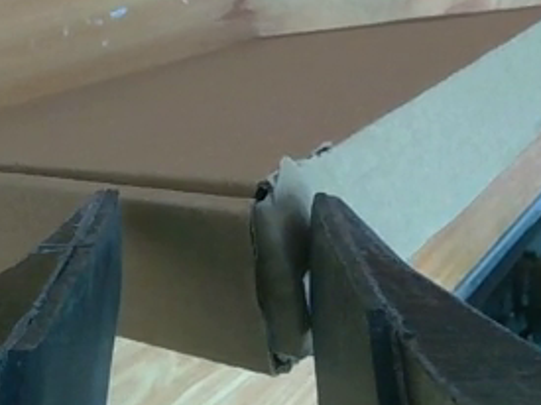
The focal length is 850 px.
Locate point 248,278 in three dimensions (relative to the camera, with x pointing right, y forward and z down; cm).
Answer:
(-0.4, 13.9, 1.2)

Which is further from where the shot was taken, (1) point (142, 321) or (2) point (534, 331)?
(2) point (534, 331)

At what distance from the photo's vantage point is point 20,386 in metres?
0.072

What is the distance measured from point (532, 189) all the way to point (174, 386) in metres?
0.427

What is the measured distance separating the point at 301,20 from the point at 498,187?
0.269 meters

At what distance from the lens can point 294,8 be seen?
1.283ft

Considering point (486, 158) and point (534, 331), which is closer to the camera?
point (486, 158)

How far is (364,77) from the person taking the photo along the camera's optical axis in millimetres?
216

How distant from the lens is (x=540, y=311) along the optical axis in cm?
59.1

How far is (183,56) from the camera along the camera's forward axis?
32.6cm

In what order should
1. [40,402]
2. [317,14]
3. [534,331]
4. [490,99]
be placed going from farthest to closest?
[534,331]
[317,14]
[490,99]
[40,402]

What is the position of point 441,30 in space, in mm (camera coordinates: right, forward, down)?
(56, 281, -57)

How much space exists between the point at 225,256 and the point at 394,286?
0.044m

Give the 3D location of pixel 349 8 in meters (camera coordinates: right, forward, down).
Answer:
(0.040, 0.435, -0.100)

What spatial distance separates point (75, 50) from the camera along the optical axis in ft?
0.917

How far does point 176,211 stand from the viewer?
14.3 cm

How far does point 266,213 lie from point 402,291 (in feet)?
0.138

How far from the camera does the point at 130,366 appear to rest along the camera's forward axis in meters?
0.304

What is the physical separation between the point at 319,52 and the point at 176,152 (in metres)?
0.129

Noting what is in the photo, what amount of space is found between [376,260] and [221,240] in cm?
3.5

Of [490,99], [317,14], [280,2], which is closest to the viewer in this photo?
[490,99]

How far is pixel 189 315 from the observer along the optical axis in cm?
14.9

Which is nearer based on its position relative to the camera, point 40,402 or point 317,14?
point 40,402
